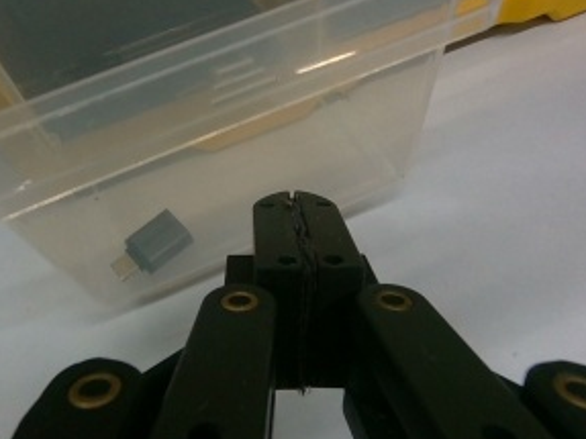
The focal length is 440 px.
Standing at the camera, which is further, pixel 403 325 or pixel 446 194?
pixel 446 194

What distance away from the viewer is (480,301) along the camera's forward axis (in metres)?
0.157

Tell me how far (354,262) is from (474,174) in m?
0.125

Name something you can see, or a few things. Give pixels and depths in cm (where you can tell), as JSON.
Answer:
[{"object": "small grey adapter", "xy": [156, 244], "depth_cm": 13.7}, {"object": "clear drawer", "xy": [184, 125]}]

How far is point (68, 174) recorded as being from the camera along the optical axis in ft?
0.300

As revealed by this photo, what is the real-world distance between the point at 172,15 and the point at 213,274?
9.6 cm

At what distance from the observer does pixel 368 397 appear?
74mm

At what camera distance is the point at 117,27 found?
15.0 centimetres

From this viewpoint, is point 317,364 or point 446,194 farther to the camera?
point 446,194

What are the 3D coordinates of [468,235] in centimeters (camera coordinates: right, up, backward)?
(6.4, -0.6, -17.1)

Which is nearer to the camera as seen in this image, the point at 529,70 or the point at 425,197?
the point at 425,197

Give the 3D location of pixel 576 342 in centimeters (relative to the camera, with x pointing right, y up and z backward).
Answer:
(8.8, -3.8, -14.8)

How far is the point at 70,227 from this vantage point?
111 millimetres

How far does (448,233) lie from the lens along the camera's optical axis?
17.2 cm

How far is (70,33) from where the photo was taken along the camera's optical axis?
0.145 meters

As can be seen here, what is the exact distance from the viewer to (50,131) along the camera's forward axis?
83mm

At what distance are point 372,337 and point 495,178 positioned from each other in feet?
0.455

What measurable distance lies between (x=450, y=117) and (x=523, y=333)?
0.099 meters
